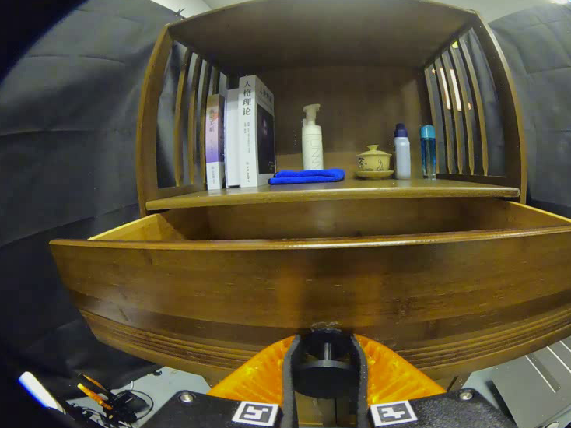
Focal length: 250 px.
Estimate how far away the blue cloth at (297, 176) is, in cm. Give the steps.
Actual size ~ 14.7 cm
Endpoints: (270, 178), (343, 174)
Size in pixels = sqrt((343 - 270)**2 + (178 - 174)**2) = 73 px
Distance from the camera = focal length * actual size / size in pixels = 250 * 14.7 / 73 = 50.3 cm
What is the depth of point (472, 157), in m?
0.41
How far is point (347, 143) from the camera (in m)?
0.62
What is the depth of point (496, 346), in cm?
15.4
